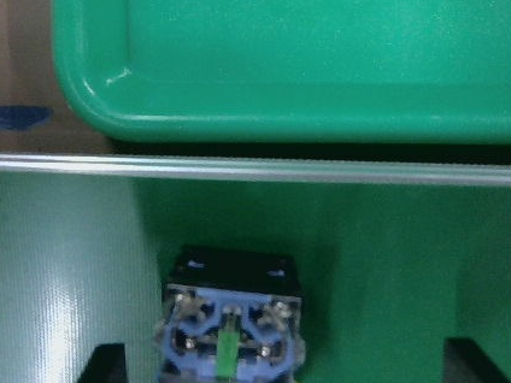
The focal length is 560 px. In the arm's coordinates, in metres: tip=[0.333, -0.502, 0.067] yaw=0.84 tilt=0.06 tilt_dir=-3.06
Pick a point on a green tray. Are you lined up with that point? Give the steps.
Green tray: at (259, 4)
Where the gripper would land: (281, 357)
Gap right in the image ≈ -0.004 m
Gap up in the image ≈ 0.113 m
Image right, in the arm's axes = (cos(yaw), sin(yaw)) = (cos(0.84), sin(0.84)) = (0.667, 0.745)
Image up, in the arm's axes = (-sin(yaw), cos(yaw)) = (-0.745, 0.667)
Move = gap right × image right + gap up × image up = -0.004 × (0.667, 0.745) + 0.113 × (-0.745, 0.667) = (-0.087, 0.072) m
Goal = tip + move = (0.333, -0.502) + (-0.087, 0.072) = (0.246, -0.430) m
Length of the move = √((-0.087)² + 0.072²) = 0.113 m
Lined up (within 0.02 m)? 0.113 ≥ 0.02, so no
